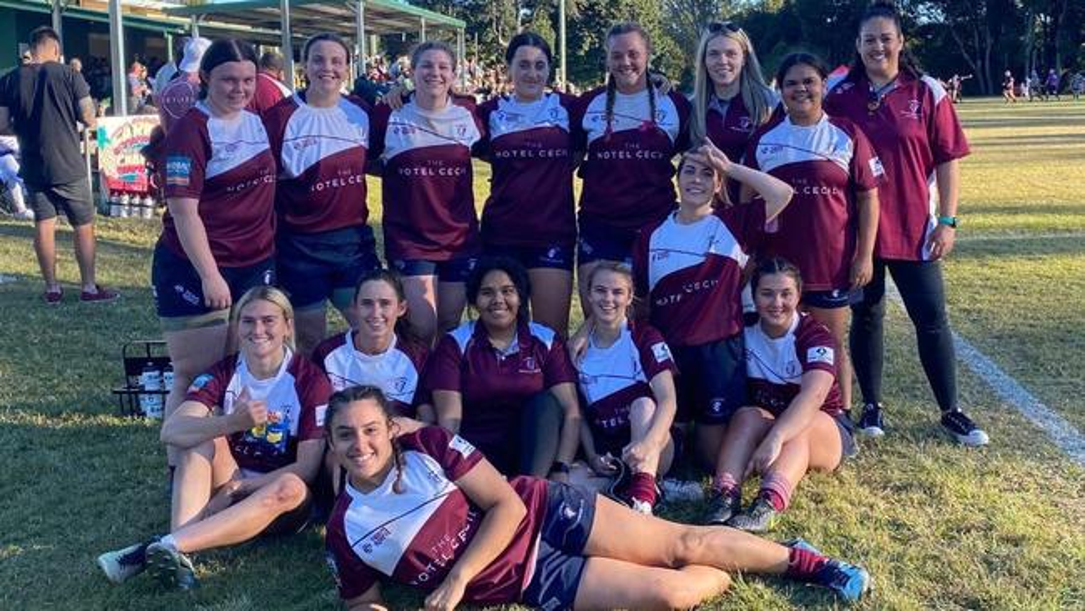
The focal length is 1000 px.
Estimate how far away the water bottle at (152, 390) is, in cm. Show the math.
Edge pixels: (150, 362), (154, 419)
True size ≈ 30.0 cm
Size in the image = sqrt((154 - 150)^2 + (419 - 362)^2) = 57 px
Distance from the camera = focal length * true size / size in the image = 1000 * 30.0 / 57 = 526.3 cm
